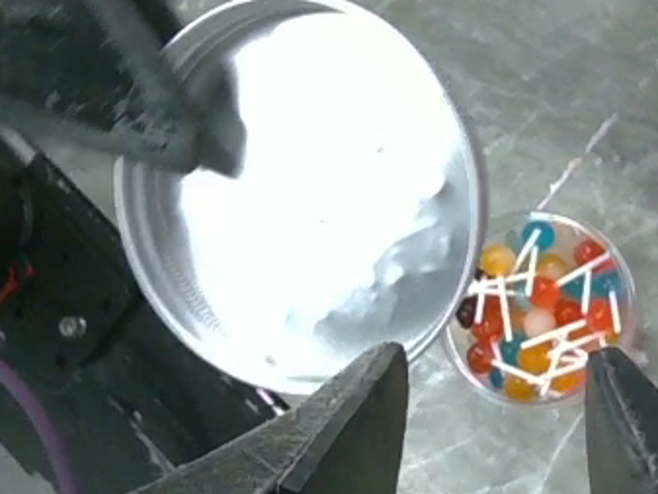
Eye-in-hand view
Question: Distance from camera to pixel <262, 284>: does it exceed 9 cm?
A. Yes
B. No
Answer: A

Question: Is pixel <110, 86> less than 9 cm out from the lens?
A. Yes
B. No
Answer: B

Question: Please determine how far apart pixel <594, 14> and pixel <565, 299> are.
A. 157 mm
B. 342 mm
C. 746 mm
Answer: A

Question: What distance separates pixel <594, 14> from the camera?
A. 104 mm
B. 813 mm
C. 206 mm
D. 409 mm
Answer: D

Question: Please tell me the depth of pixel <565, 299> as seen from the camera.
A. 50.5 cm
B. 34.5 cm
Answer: B

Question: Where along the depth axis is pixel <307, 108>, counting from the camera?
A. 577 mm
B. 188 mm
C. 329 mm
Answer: B

